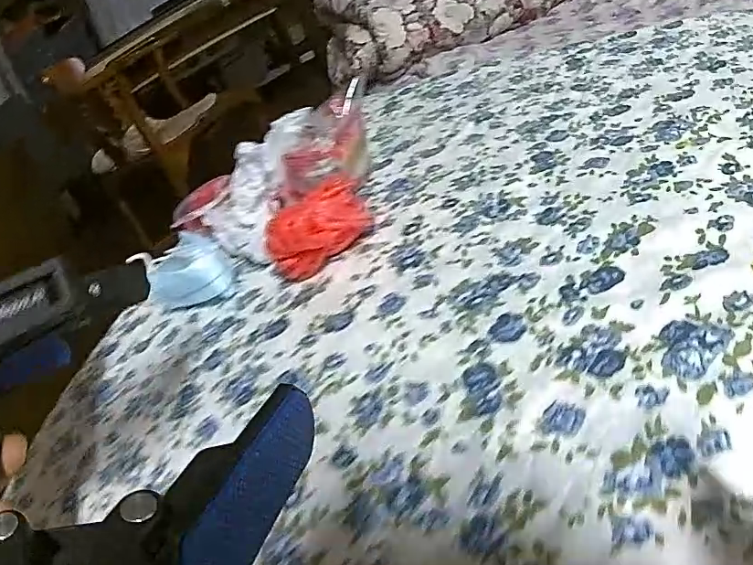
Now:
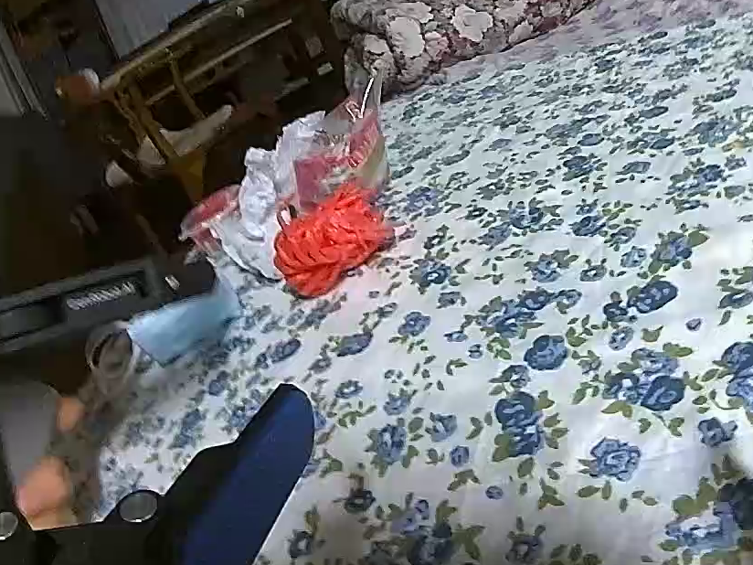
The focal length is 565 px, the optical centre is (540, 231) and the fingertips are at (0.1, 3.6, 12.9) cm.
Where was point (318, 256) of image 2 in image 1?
[305, 242]
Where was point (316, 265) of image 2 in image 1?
[303, 251]
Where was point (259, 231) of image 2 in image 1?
[249, 219]
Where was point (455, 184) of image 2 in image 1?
[431, 176]
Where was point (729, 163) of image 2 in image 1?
[681, 159]
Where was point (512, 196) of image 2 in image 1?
[483, 187]
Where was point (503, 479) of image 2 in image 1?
[468, 436]
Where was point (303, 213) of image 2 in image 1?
[291, 203]
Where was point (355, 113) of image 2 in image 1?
[339, 111]
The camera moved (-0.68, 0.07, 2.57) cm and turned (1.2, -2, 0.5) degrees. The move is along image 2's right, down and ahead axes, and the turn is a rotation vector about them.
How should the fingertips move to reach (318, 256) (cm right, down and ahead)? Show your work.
In image 1: (305, 242)
Lens distortion: too large to triangulate
Depth by eye ≈ 25.1 cm
Right of the camera ≈ -10.4 cm
Down from the camera ≈ 1.2 cm
From the fingertips = (right, down, depth) - fingertips = (-10.4, 1.2, 25.1) - (0.1, 3.6, 12.9) = (-10.5, -2.4, 12.2) cm
If I closed now, would that point be between the fingertips? no
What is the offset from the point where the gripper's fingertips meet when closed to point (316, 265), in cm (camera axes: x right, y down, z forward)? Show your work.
In image 1: (303, 251)
Lens distortion: too large to triangulate
Depth by eye ≈ 25.3 cm
Right of the camera ≈ -10.6 cm
Down from the camera ≈ 1.6 cm
From the fingertips = (right, down, depth) - fingertips = (-10.6, 1.6, 25.3) - (0.1, 3.6, 12.9) = (-10.7, -2.0, 12.4) cm
If I closed now, would that point be between the fingertips? no
